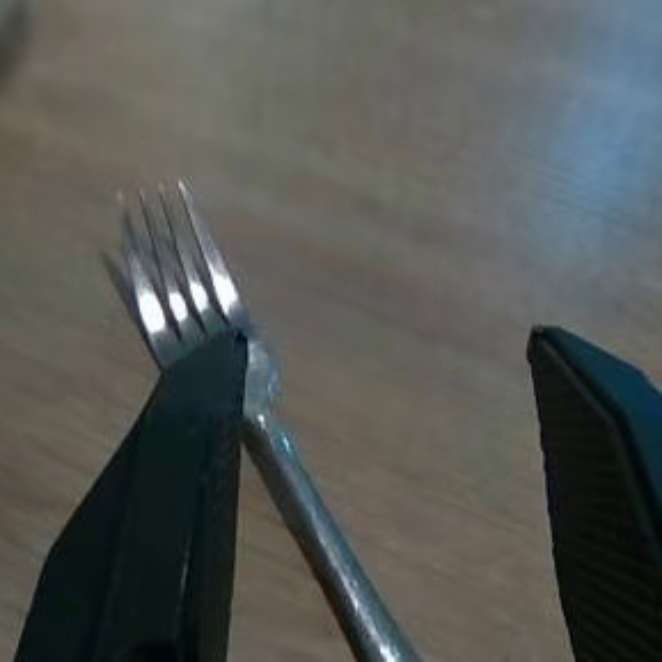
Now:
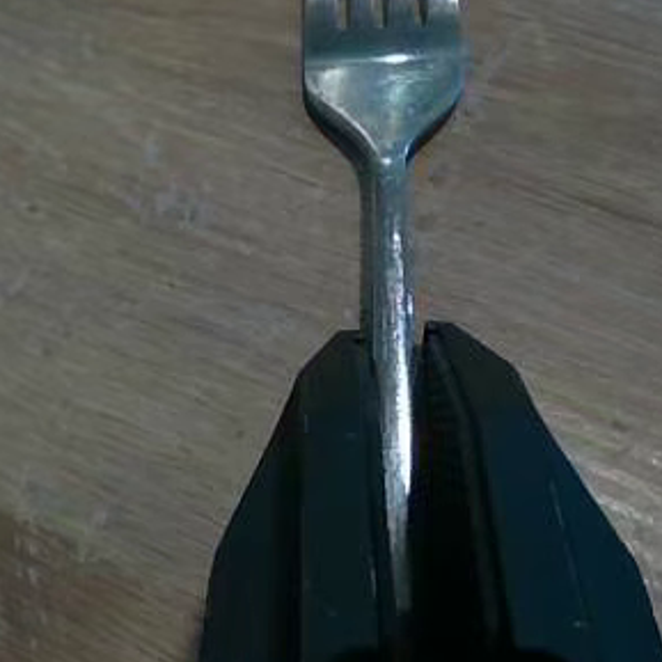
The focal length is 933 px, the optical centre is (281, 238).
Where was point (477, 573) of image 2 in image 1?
on the gripper
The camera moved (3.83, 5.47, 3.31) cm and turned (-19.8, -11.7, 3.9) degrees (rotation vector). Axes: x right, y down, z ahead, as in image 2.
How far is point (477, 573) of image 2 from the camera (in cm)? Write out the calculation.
In image 1: it moves with the camera, so can't triangulate
Depth by eye ≈ 7.1 cm
